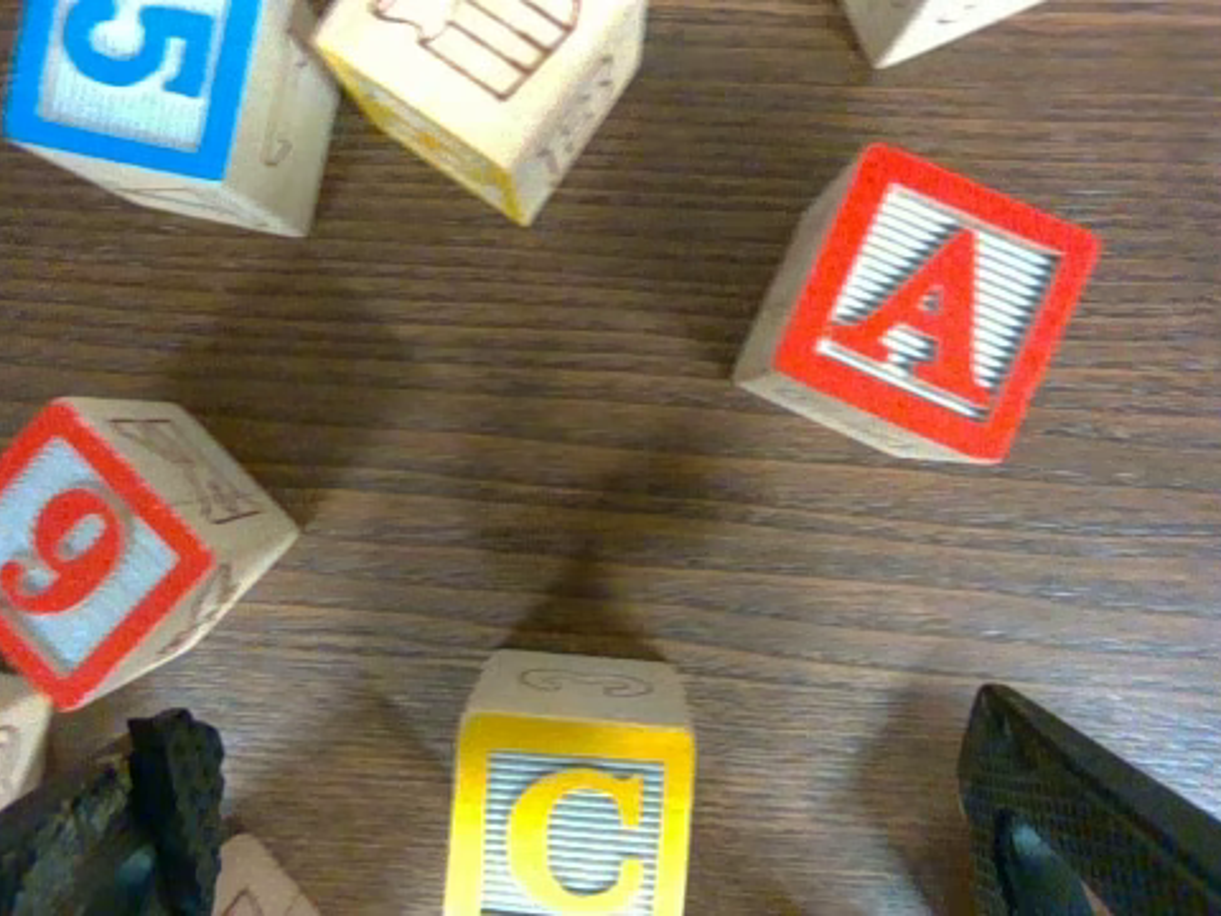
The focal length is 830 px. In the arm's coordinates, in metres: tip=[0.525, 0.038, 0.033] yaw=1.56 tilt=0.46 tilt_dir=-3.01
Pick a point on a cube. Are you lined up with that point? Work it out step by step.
Cube: pixel (576, 751)
Where the gripper would land: (558, 732)
Offset right in the picture ≈ 0.002 m
Offset up in the picture ≈ -0.003 m
Picture right, in the arm's axes = (cos(yaw), sin(yaw)) = (cos(1.56), sin(1.56)) = (0.011, 1.000)
Picture up, in the arm's axes = (-sin(yaw), cos(yaw)) = (-1.000, 0.011)
Move = offset right × picture right + offset up × picture up = 0.002 × (0.011, 1.000) + (-0.003) × (-1.000, 0.011) = (0.003, 0.002) m
New position = tip + move = (0.525, 0.038) + (0.003, 0.002) = (0.528, 0.040) m
Length of the move = √(0.003² + 0.002²) = 0.004 m
Lined up (within 0.02 m)? 0.004 < 0.02, so yes
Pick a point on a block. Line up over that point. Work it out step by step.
Block: pixel (113, 533)
Where the gripper would land: (558, 732)
Offset right in the picture ≈ -0.057 m
Offset up in the picture ≈ 0.023 m
Picture right, in the arm's axes = (cos(yaw), sin(yaw)) = (cos(1.56), sin(1.56)) = (0.011, 1.000)
Picture up, in the arm's axes = (-sin(yaw), cos(yaw)) = (-1.000, 0.011)
Move = offset right × picture right + offset up × picture up = -0.057 × (0.011, 1.000) + 0.023 × (-1.000, 0.011) = (-0.024, -0.057) m
New position = tip + move = (0.525, 0.038) + (-0.024, -0.057) = (0.501, -0.019) m
Length of the move = √((-0.024)² + (-0.057)²) = 0.062 m
Lined up to begin with (within 0.02 m)? 0.062 ≥ 0.02, so no
